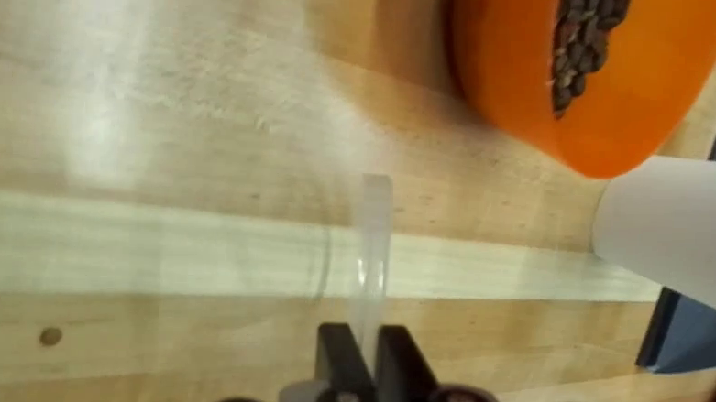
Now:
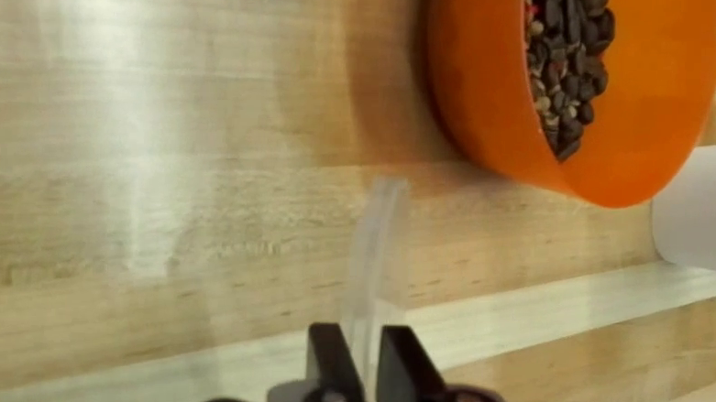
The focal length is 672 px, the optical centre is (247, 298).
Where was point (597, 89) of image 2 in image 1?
[594, 65]
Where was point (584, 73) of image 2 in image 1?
[589, 45]
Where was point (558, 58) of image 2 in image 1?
[573, 20]
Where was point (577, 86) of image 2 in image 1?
[579, 55]
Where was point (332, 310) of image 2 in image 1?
[299, 207]
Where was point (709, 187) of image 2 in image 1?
[655, 193]
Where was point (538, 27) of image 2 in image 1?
out of view
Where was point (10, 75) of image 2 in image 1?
out of view
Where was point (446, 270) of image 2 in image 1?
[411, 201]
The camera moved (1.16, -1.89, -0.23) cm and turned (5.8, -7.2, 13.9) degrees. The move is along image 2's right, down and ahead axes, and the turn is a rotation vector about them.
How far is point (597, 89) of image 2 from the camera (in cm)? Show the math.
Match in image 1: (594, 65)
Lens distortion: small
With the camera's turn undone = (594, 65) rotated by (-5.8, 7.2, -13.9) degrees = (630, 37)
Shift in y = 37 − 89 = -52 px
Pixels from centre = 37 − 298 = -261 px
Depth = (focal length × move down − pixels from centre × move ahead) ÷ shift = (672 × (-1.89) − (-261) × (-0.23)) ÷ (-52) = (-1270.08 − 60.03) ÷ (-52) = -1330.11 ÷ (-52) = 25.6 cm
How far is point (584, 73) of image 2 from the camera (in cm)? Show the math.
Match in image 1: (589, 45)
Lens distortion: small
With the camera's turn undone = (589, 45) rotated by (-5.8, 7.2, -13.9) degrees = (619, 19)
Shift in y = 19 − 73 = -54 px
Pixels from centre = 19 − 298 = -279 px
Depth = (focal length × move down − pixels from centre × move ahead) ÷ shift = (672 × (-1.89) − (-279) × (-0.23)) ÷ (-54) = (-1270.08 − 64.17) ÷ (-54) = -1334.25 ÷ (-54) = 24.7 cm
